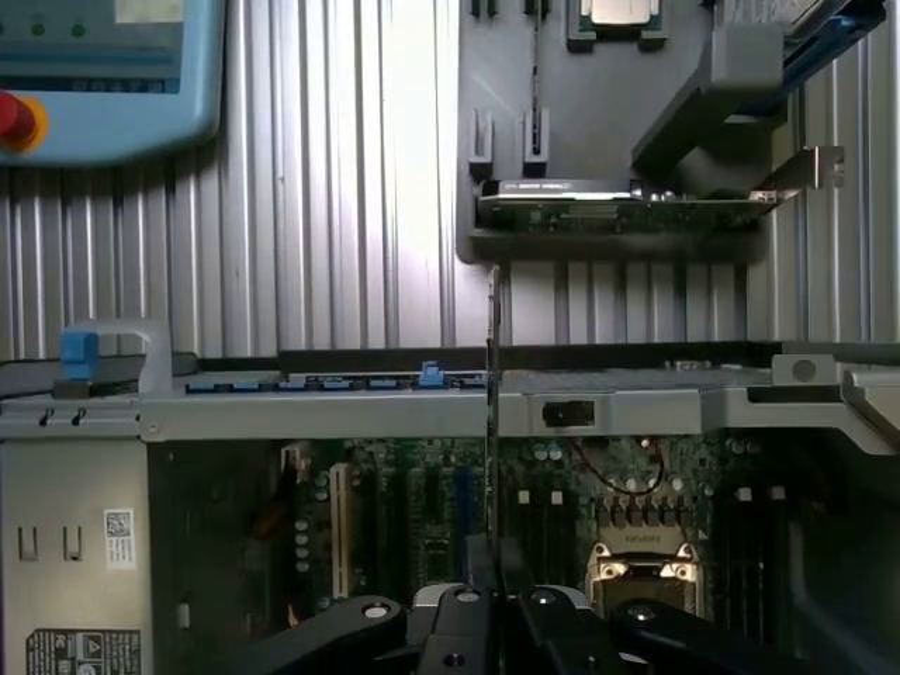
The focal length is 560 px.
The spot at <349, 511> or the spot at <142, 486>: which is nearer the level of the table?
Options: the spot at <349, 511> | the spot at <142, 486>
the spot at <349, 511>
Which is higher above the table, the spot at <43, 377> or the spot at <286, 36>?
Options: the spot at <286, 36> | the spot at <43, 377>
the spot at <43, 377>
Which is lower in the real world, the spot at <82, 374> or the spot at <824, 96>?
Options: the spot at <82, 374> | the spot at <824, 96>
the spot at <824, 96>
